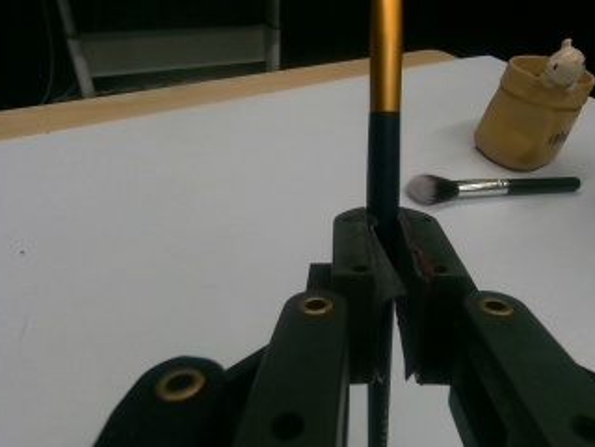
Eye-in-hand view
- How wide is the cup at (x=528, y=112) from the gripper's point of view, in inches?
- roughly 2.7 inches
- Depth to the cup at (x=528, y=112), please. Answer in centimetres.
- Maybe 32.4 centimetres.
